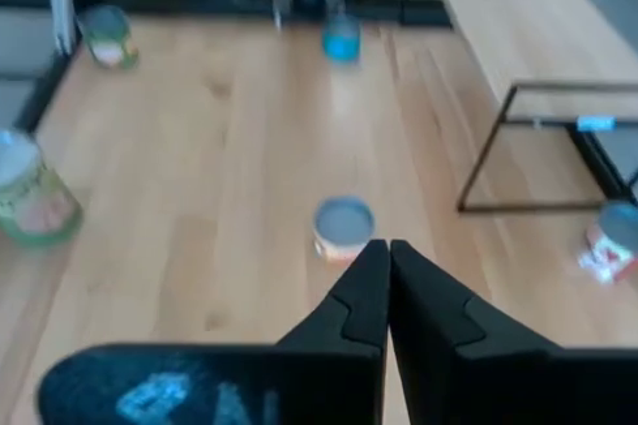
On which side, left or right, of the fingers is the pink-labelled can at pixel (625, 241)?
Easy: right.

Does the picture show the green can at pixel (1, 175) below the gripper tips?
No.

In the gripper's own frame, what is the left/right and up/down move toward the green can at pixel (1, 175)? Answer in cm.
It's 30.7 centimetres left and 6.2 centimetres down.

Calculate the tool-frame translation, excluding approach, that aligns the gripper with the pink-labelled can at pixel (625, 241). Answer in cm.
Move 27.5 centimetres right and 14.5 centimetres down.

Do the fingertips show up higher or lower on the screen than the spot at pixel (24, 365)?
In the camera image, the fingertips appear higher than the spot at pixel (24, 365).

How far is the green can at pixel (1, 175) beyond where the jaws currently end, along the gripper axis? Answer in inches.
That'd be 9.6 inches.

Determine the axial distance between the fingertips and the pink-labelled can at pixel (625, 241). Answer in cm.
Looks like 27.8 centimetres.

